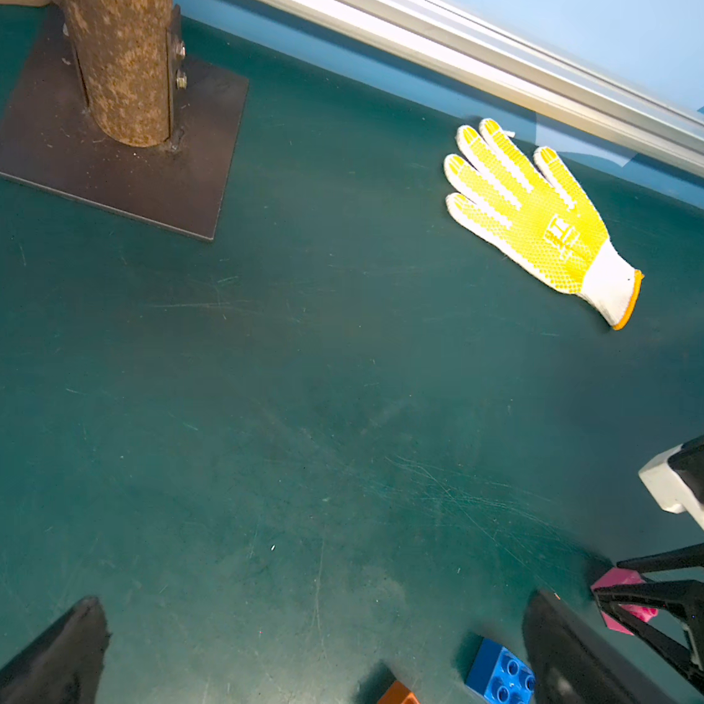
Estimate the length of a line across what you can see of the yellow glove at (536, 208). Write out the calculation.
True size ≈ 20.3 cm
Edge pixels: (466, 158), (641, 282)
Size in pixels = √((641 - 466)² + (282 - 158)²) = 214 px
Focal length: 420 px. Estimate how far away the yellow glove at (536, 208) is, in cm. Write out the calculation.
Depth = focal length · true size / size in pixels = 420 · 20.3 / 214 = 39.8 cm
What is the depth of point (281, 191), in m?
0.325
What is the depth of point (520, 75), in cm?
34.8
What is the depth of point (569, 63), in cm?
35.2
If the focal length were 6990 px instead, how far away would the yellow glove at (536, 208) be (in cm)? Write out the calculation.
Depth = focal length · true size / size in pixels = 6990 · 20.3 / 214 = 663.1 cm
